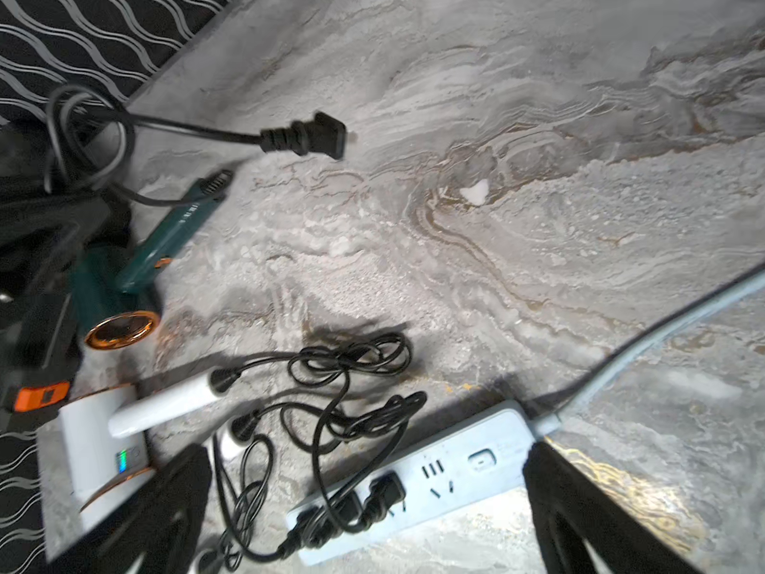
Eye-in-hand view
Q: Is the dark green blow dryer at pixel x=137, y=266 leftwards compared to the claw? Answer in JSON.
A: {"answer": true}
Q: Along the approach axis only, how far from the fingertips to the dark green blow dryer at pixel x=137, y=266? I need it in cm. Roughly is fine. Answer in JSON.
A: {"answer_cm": 29}
